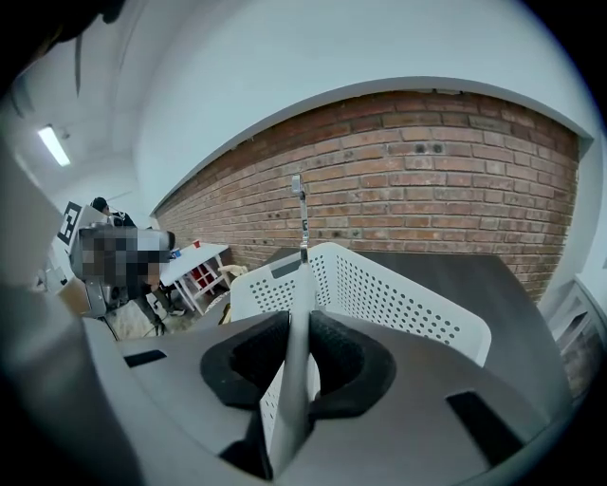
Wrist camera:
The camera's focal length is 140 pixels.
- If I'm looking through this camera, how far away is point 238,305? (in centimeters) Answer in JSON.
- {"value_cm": 25.9}
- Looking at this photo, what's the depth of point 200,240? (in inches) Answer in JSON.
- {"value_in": 60.4}
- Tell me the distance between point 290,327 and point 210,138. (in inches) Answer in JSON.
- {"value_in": 40.0}
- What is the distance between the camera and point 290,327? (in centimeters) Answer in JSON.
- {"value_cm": 10.2}
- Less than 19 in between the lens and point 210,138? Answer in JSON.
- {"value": false}
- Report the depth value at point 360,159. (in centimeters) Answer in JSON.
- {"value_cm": 52.3}
